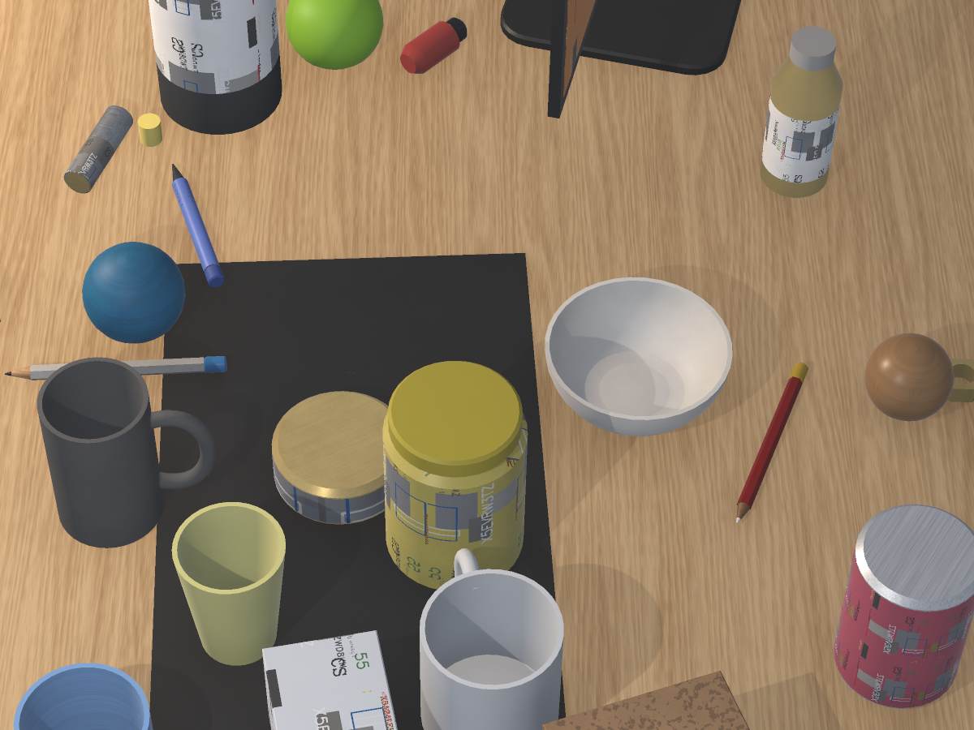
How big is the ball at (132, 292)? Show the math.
True size ≈ 6.6 cm
Edges: (82, 292), (184, 292)
Apparent size = 184 - 82 = 102 px
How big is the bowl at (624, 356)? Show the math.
True size ≈ 11.9 cm
Edges: (545, 356), (731, 356)
Apparent size = 731 - 545 = 186 px
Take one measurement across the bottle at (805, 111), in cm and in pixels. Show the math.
True size ≈ 4.7 cm
Edges: (769, 106), (837, 117)
Apparent size = sqrt((837 - 769)^2 + (117 - 106)^2) = 69 px
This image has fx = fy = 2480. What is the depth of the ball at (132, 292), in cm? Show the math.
Depth = focal length * true size / apparent size = 2480 * 6.6 / 102 = 160.5 cm
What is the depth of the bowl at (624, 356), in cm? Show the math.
Depth = focal length * true size / apparent size = 2480 * 11.9 / 186 = 158.7 cm
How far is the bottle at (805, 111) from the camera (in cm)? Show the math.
Depth = focal length * true size / apparent size = 2480 * 4.7 / 69 = 168.9 cm
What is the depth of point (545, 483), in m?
1.566
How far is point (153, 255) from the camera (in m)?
1.600
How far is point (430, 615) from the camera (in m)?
1.402
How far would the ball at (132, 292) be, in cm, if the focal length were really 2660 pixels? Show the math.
Depth = focal length * true size / apparent size = 2660 * 6.6 / 102 = 172.1 cm
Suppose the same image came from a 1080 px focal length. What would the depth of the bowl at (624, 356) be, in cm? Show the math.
Depth = focal length * true size / apparent size = 1080 * 11.9 / 186 = 69.1 cm
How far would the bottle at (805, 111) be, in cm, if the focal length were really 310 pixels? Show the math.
Depth = focal length * true size / apparent size = 310 * 4.7 / 69 = 21.1 cm
